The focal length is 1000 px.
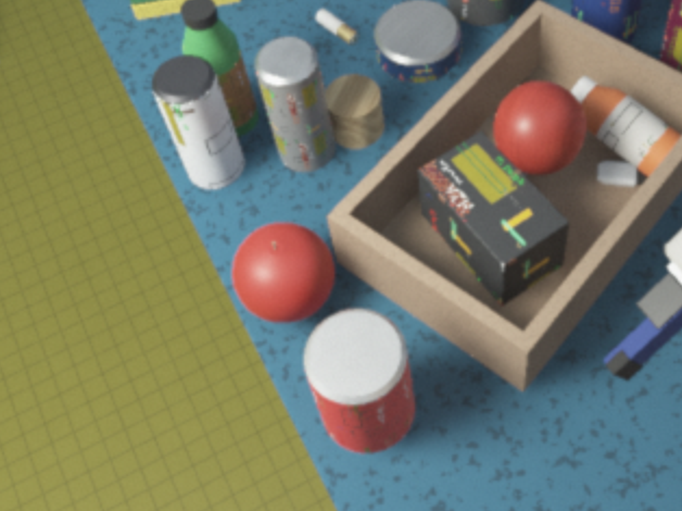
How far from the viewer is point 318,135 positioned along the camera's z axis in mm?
896

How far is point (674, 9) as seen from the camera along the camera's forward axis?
87.7 cm

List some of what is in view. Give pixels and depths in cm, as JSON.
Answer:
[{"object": "can", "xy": [198, 120], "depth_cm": 85.2}]

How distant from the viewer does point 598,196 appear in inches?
34.90

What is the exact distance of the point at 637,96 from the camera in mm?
901

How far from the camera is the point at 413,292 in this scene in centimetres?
81.3

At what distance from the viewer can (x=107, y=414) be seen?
1.853 metres

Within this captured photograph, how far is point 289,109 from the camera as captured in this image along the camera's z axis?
0.855m

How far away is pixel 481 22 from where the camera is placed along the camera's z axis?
99.7 centimetres
